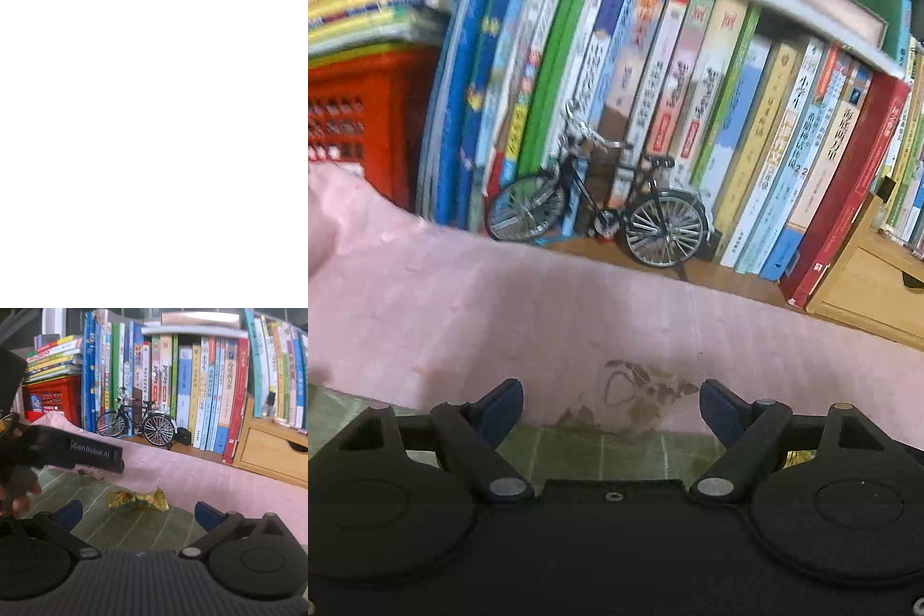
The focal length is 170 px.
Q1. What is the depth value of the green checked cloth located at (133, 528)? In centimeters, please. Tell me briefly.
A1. Roughly 18.0 centimeters from the viewpoint.

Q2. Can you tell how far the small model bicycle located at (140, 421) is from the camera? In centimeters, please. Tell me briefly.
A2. It's roughly 37.0 centimeters from the lens.

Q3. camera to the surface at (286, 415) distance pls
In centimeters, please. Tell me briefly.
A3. The surface at (286, 415) sits about 27.1 centimeters away.

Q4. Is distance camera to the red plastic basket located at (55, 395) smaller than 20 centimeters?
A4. Nope.

